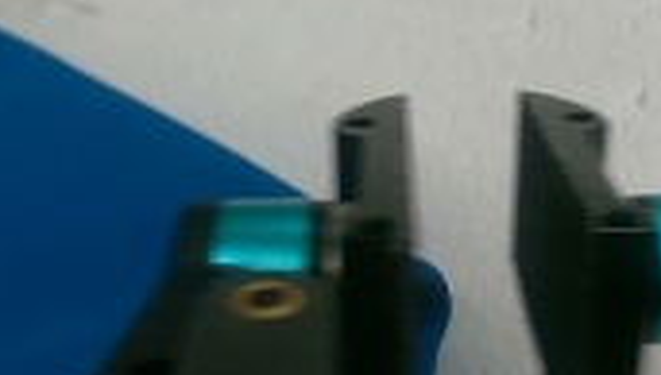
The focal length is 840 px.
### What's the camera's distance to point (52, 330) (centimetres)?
~11.5 cm

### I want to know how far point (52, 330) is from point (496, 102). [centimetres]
~8.7 cm

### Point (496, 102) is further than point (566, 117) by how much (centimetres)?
~5.4 cm

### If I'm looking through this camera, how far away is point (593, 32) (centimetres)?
~16.2 cm

